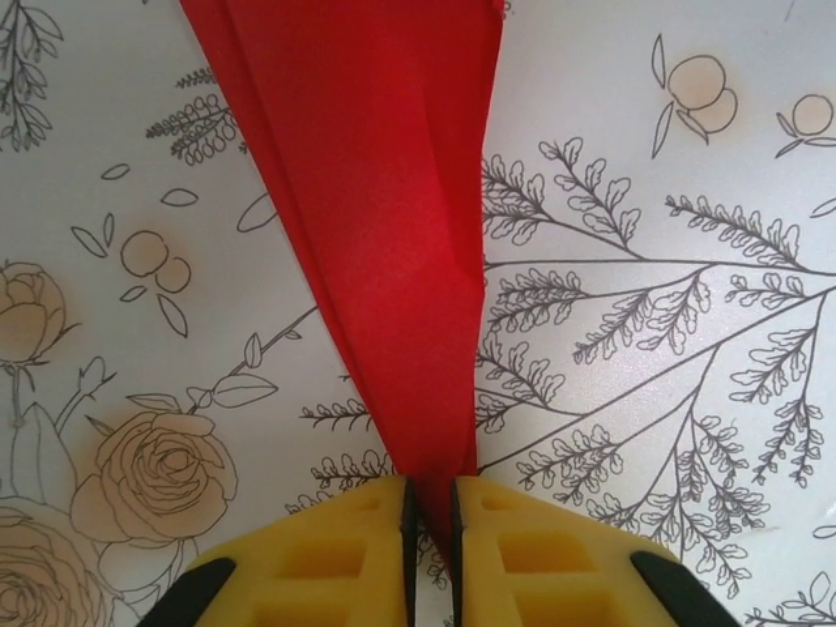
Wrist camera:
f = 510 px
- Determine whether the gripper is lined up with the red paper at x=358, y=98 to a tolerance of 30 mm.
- nope
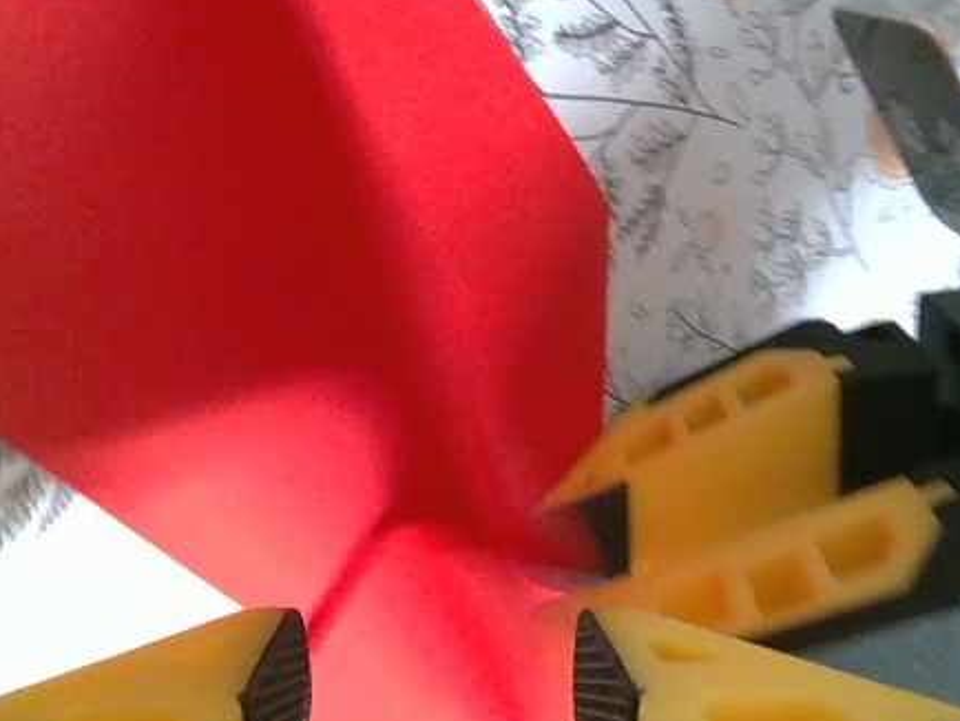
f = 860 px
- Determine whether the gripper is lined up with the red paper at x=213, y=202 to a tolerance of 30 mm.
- nope
